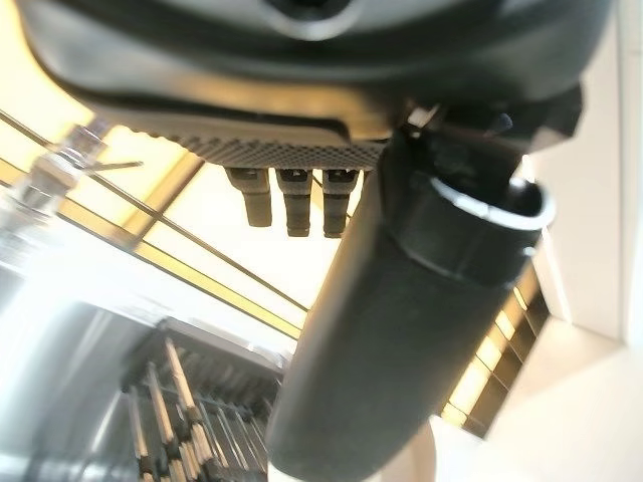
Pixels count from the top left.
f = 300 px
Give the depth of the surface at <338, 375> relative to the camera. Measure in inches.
2.6 inches
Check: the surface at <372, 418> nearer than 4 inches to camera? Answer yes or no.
yes
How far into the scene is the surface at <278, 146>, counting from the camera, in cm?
6.9 centimeters
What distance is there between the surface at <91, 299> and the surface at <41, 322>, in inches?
1.8 inches
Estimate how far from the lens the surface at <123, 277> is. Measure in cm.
35.3 centimeters
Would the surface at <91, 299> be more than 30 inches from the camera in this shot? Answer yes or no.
no
